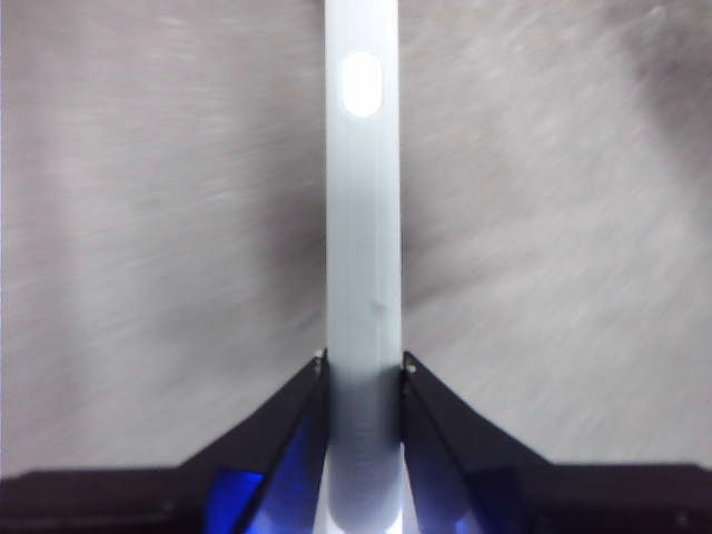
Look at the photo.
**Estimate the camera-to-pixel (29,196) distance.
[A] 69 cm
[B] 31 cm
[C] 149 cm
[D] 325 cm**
[B] 31 cm

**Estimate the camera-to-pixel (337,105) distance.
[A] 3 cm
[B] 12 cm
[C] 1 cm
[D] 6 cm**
[B] 12 cm

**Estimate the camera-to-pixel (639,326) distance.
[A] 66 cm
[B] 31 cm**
[B] 31 cm

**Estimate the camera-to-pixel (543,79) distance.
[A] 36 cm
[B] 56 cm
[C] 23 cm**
[A] 36 cm

